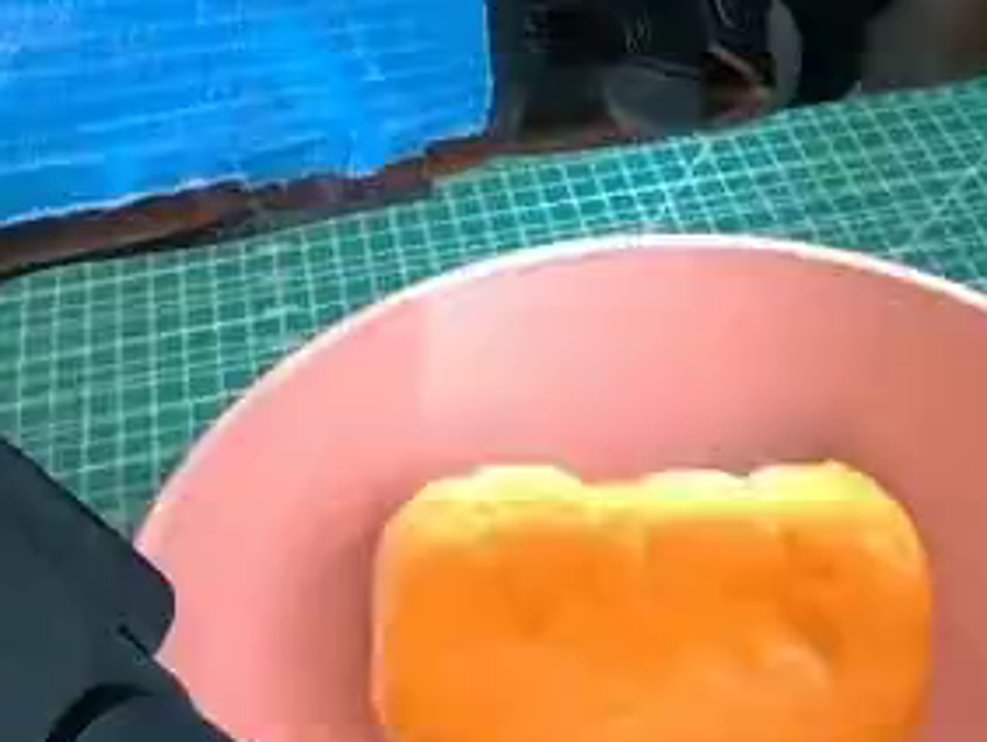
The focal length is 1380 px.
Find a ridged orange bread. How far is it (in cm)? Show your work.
Location: (680, 631)
Edge pixels: (375, 633), (928, 627)
Span in pixels = sqrt((928 - 375)**2 + (633 - 627)**2) = 553 px
True span ~ 10.1 cm
Depth = focal length * true span / span in pixels = 1380 * 10.1 / 553 = 25.2 cm
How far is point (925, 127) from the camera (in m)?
0.457
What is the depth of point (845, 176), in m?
0.443
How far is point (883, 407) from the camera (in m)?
0.282
